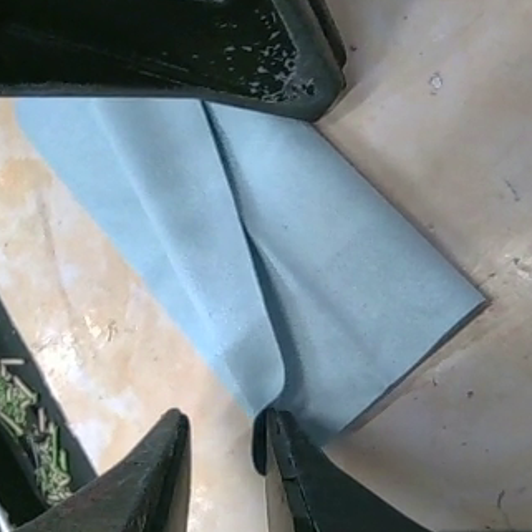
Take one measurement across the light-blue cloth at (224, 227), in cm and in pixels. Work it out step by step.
Physical span: about 5.8 cm
Endpoints: (155, 297), (318, 134)
Span in pixels = sqrt((318 - 155)^2 + (297 - 134)^2) = 231 px
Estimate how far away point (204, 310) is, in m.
0.161
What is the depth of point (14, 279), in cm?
19.7
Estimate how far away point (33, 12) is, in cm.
11.3
